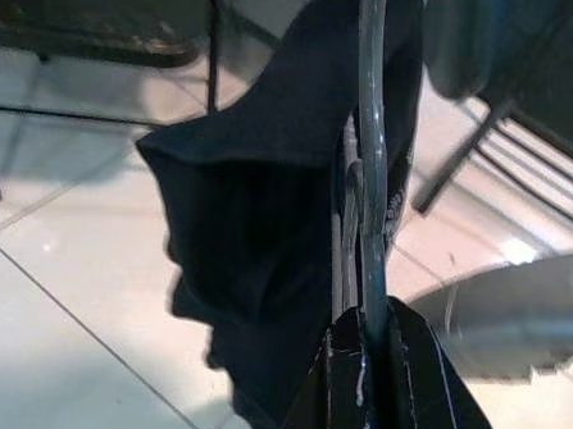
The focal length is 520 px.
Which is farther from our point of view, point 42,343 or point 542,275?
point 42,343

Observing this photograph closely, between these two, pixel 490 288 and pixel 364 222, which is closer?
pixel 364 222

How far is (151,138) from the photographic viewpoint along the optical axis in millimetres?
210

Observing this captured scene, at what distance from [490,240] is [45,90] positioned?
965mm

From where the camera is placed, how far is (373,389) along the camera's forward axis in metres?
0.077

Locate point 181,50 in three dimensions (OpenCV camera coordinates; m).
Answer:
(-0.151, -0.238, 0.768)

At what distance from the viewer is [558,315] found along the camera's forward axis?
13.47 inches

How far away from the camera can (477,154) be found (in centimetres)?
127.3

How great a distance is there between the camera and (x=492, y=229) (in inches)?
44.43

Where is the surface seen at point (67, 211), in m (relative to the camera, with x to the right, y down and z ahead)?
(-0.376, -0.004, 0.917)

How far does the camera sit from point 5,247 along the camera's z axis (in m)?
0.860

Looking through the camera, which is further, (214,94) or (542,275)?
(214,94)

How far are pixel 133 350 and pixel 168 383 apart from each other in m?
0.076

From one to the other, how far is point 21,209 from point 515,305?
816mm

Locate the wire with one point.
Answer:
[367,127]

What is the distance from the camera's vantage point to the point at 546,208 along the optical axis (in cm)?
121.6

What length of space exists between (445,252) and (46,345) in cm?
75.1

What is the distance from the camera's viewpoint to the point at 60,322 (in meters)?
0.813
